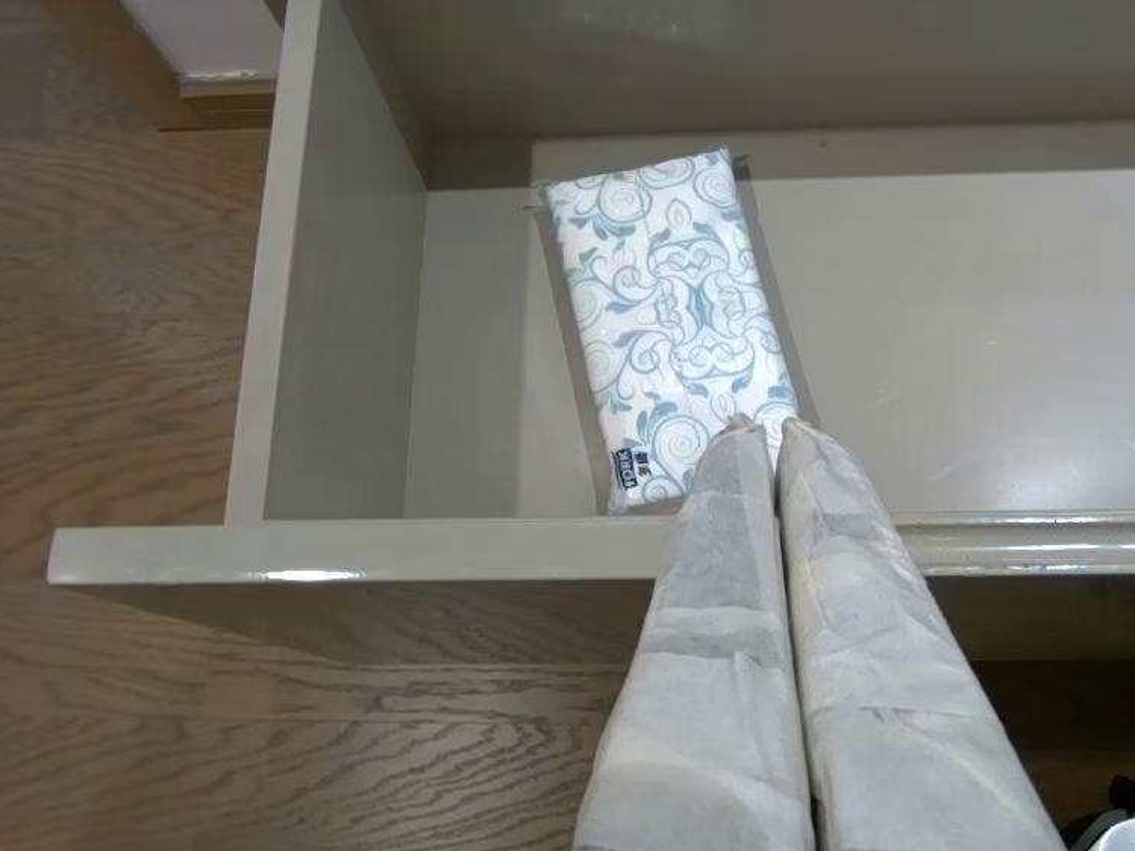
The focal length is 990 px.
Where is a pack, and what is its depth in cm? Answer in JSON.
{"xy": [672, 318], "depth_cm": 52.5}
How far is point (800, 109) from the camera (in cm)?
57.6
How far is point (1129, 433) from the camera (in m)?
0.530
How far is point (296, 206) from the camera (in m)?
0.420
